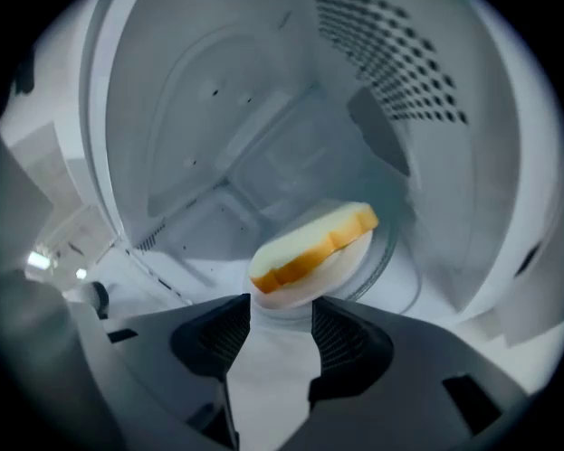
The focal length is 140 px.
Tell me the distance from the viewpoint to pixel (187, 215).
About 21.3 centimeters.
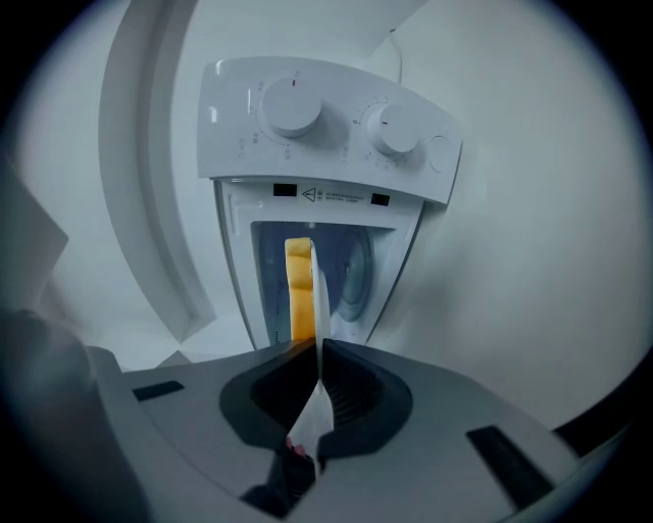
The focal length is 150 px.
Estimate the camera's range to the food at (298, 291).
About 11.5 centimeters.
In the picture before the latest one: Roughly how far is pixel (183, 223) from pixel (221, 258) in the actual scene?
About 9.5 centimeters.
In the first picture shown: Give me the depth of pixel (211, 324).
About 4.9 centimeters.
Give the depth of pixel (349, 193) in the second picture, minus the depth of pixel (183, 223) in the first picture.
-5.5 centimeters.
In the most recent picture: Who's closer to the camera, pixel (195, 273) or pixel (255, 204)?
Pixel (255, 204).
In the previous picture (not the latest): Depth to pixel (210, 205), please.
About 25.6 centimeters.
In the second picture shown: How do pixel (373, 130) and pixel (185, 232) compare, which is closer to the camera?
Pixel (373, 130).
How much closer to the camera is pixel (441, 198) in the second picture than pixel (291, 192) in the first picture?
13.9 centimeters.
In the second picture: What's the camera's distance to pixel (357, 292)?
About 31.9 centimeters.
